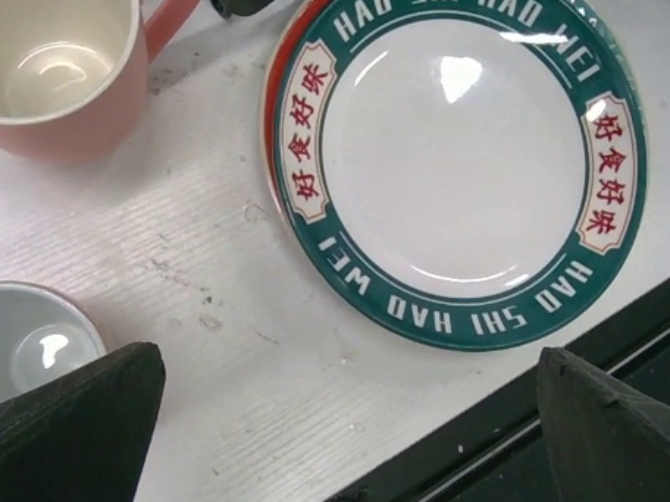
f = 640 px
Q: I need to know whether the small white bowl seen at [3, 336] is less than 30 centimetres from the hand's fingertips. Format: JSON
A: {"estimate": true}
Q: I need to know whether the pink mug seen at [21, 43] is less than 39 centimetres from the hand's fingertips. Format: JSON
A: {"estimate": true}
